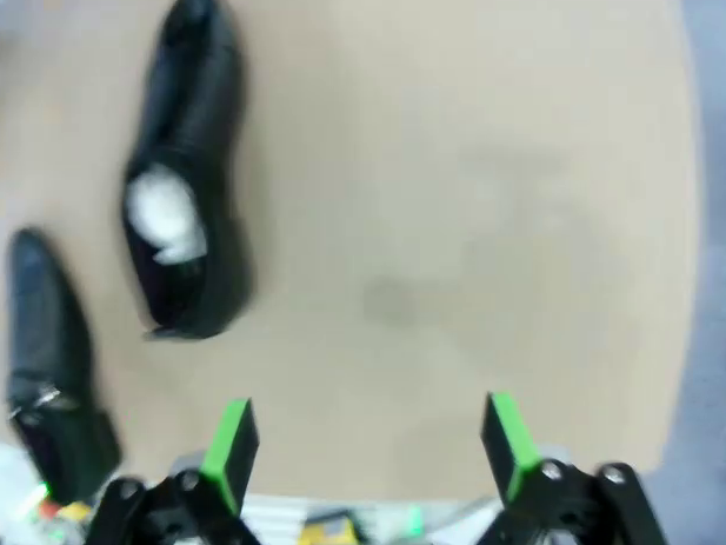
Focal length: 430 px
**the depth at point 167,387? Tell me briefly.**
Somewhere near 0.360 m.

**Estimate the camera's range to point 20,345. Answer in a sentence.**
I'd estimate 0.302 m.

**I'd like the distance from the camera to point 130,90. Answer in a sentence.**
It's 0.315 m away.

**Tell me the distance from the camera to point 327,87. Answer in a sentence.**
It's roughly 0.303 m from the lens.

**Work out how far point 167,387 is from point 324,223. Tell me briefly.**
0.213 m

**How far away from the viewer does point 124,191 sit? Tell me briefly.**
0.252 m or so.

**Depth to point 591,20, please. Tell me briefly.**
Around 0.272 m.

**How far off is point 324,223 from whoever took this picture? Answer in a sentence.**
It's about 0.321 m away.

